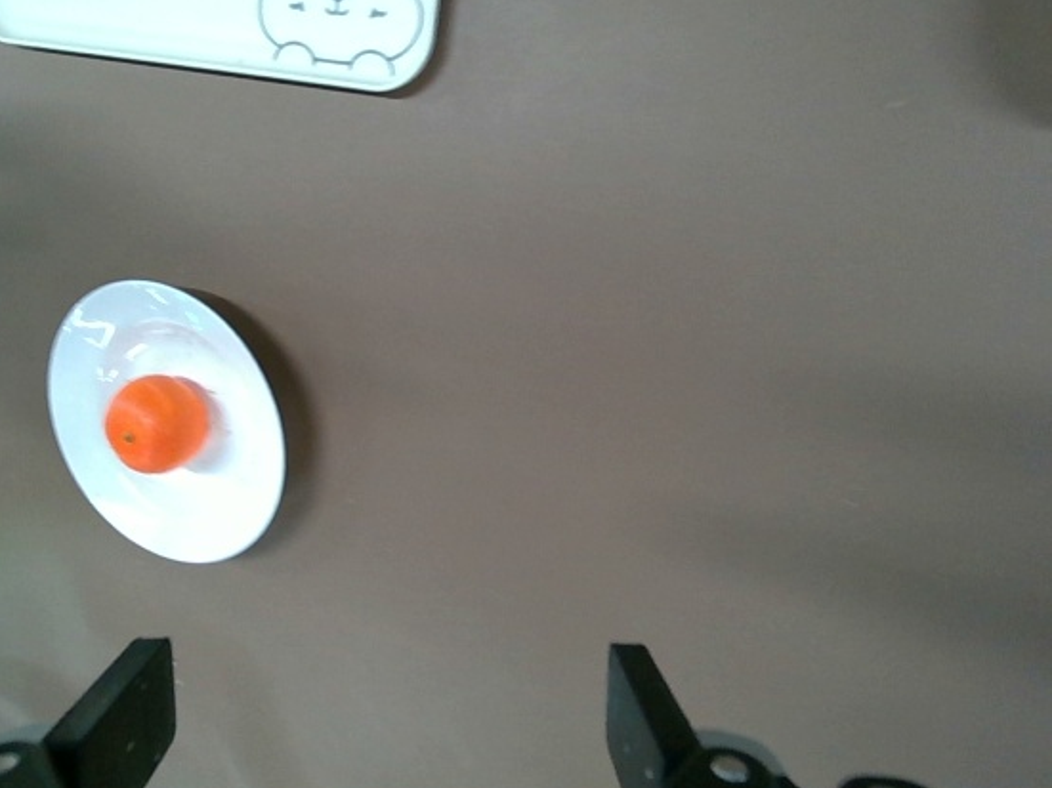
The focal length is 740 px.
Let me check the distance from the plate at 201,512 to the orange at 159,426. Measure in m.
0.094 m
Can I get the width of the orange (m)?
0.072 m
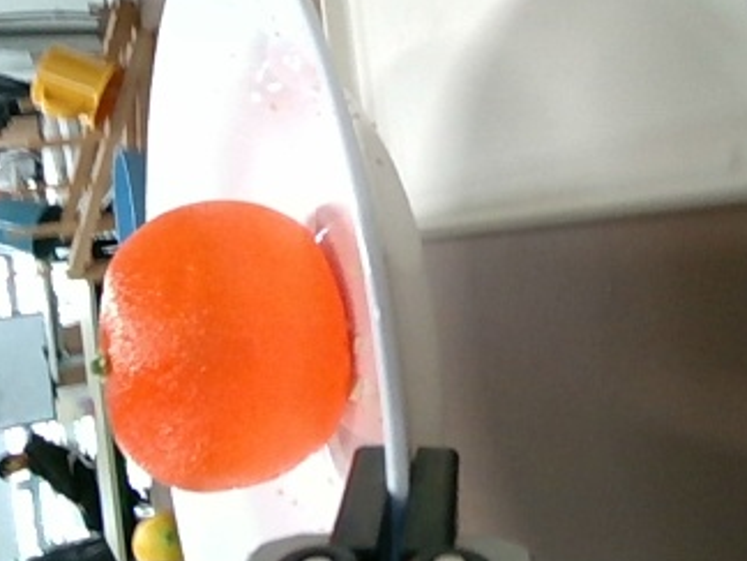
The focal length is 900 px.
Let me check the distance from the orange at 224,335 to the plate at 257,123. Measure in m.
0.072 m
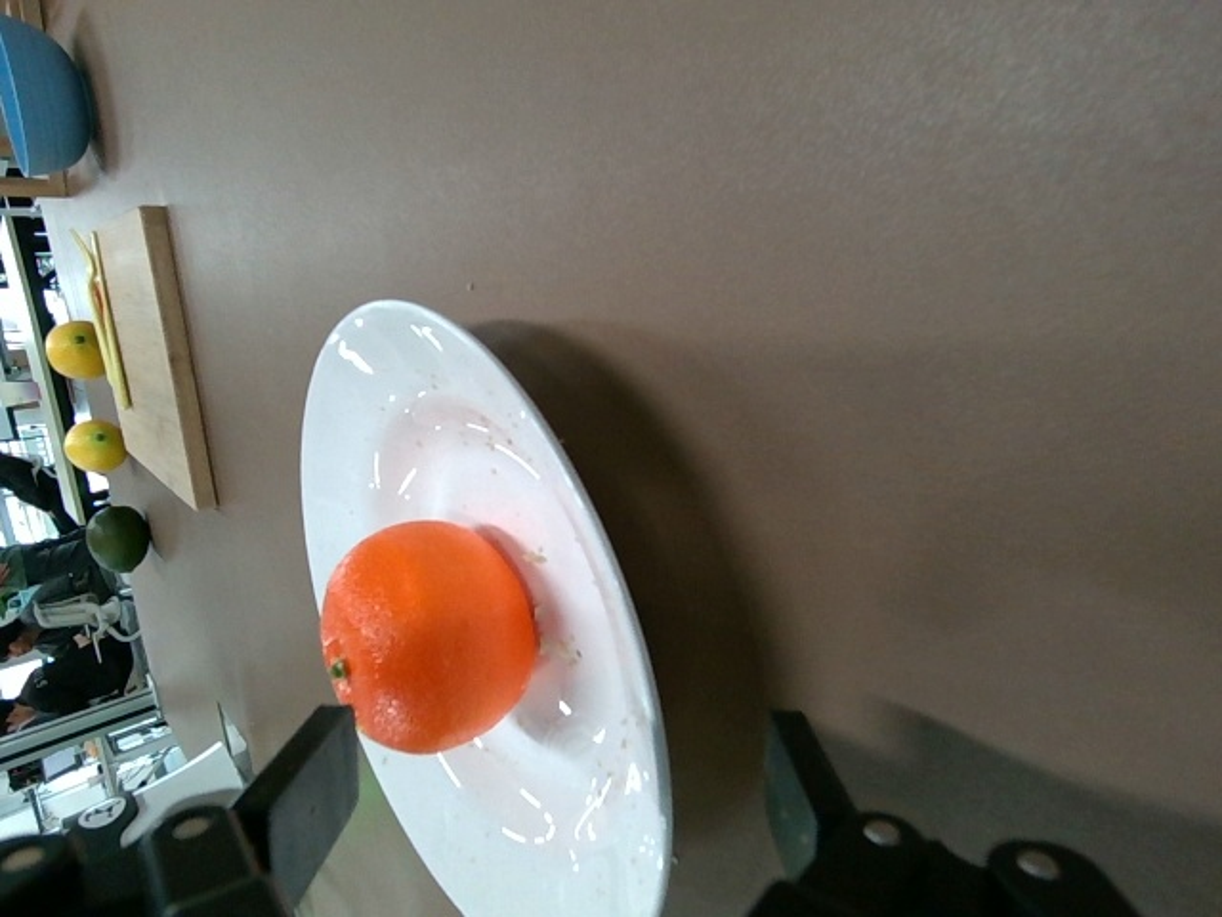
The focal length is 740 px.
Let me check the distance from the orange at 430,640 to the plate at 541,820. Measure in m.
0.084 m
